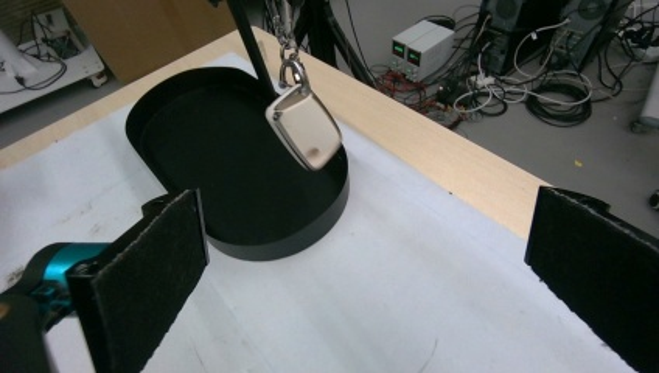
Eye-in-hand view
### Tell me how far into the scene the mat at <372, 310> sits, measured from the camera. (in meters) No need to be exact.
The depth is 0.25 m.

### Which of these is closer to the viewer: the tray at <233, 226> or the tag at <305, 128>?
The tag is closer.

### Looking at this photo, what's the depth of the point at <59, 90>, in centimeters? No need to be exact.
The depth is 169 cm.

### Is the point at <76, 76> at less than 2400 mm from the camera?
yes

